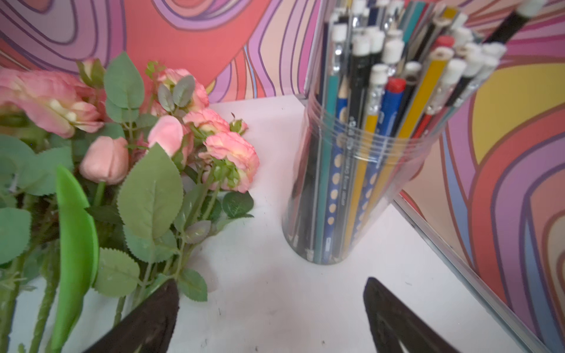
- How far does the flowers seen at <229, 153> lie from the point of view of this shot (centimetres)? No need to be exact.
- 22 cm.
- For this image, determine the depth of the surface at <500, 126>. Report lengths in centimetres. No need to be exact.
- 20 cm.
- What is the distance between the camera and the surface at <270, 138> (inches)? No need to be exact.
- 14 in.
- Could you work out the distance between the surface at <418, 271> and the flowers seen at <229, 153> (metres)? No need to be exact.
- 0.24 m.
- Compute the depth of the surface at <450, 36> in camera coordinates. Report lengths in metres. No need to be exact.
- 0.09 m.
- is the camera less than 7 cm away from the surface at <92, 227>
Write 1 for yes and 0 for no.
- 0
